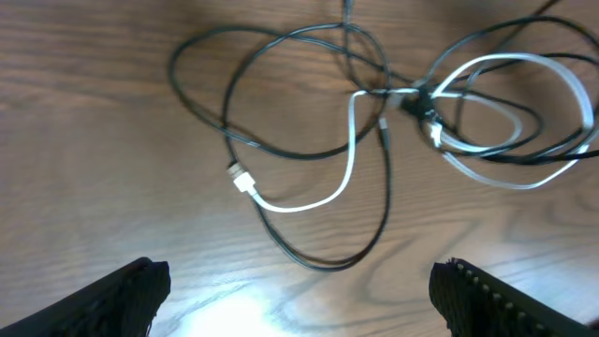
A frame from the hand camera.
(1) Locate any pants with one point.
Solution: I can't find the pants in this picture.
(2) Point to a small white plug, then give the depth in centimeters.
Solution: (241, 178), 29.5 centimetres
